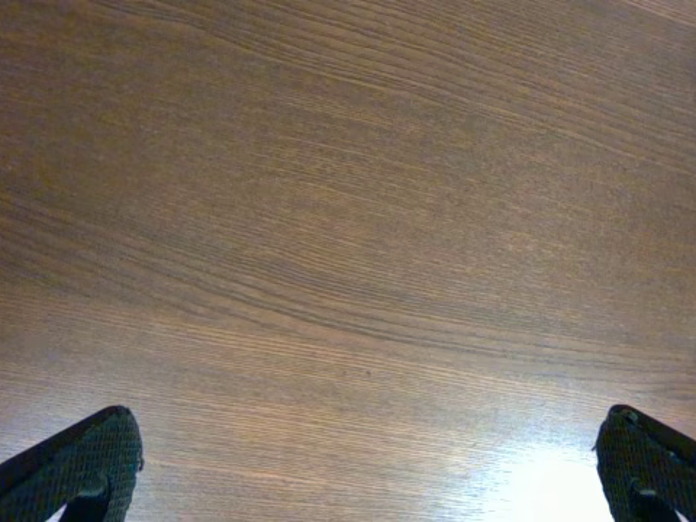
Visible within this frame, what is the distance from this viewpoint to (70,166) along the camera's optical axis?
0.963 ft

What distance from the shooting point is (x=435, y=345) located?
0.326 meters

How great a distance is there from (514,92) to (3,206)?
33.3cm

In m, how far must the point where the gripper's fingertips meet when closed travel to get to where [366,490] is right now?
0.266

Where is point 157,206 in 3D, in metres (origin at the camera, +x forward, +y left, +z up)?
(0.300, 0.118, 0.034)

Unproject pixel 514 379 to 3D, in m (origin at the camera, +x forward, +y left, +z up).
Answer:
(0.334, -0.120, -0.086)

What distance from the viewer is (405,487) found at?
13.03 inches

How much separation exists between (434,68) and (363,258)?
0.136 meters

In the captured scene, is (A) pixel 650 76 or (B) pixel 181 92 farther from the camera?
(A) pixel 650 76

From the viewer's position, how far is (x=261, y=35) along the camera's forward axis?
0.299 meters

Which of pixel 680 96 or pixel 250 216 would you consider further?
pixel 680 96

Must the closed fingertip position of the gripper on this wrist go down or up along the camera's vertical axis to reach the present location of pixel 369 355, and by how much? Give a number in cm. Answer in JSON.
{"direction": "down", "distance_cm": 3.1}

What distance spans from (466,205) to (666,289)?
0.565ft

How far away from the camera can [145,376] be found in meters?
0.307

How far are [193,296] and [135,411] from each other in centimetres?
8.3

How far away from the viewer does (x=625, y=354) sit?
0.342 metres

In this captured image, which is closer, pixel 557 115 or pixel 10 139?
pixel 10 139

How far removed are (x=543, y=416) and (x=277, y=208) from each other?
243 millimetres

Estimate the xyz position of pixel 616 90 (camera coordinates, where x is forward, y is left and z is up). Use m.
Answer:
(0.326, -0.194, 0.123)

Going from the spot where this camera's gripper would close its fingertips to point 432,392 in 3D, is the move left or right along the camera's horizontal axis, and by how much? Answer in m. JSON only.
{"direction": "right", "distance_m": 0.056}

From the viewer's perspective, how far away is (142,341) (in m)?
0.305

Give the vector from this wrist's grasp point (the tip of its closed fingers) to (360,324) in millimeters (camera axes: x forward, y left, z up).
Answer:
(224, -4, -9)

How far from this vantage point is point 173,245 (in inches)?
11.93

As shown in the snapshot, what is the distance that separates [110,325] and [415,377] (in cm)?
20.1

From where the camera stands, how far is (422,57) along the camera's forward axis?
0.310m
